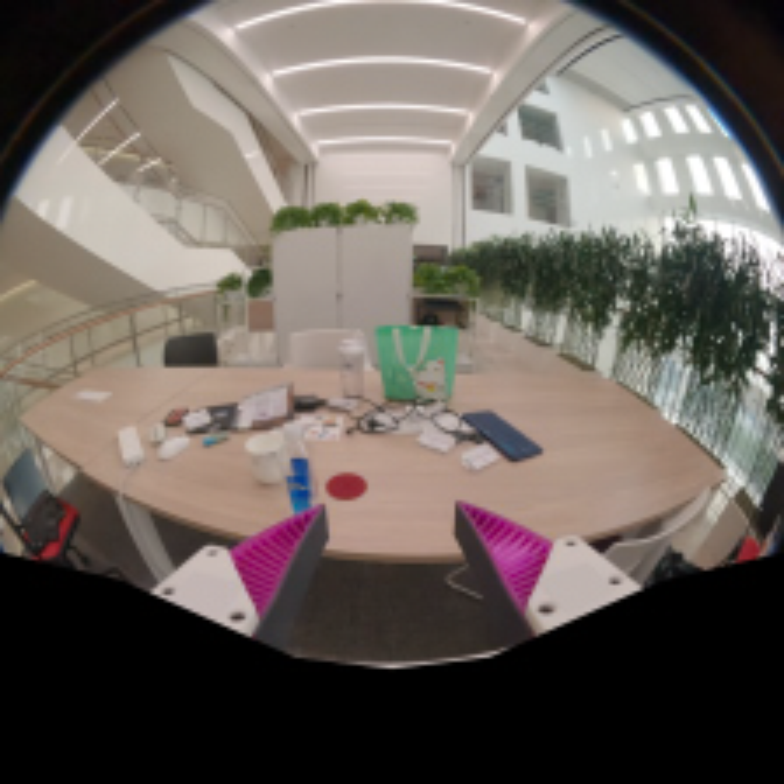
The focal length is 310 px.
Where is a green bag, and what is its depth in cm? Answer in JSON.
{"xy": [414, 362], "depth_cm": 103.6}
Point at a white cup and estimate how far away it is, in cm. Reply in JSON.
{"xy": [264, 460], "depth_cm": 59.3}
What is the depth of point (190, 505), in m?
0.52
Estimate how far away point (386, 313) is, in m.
3.17
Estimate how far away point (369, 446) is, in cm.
80.9
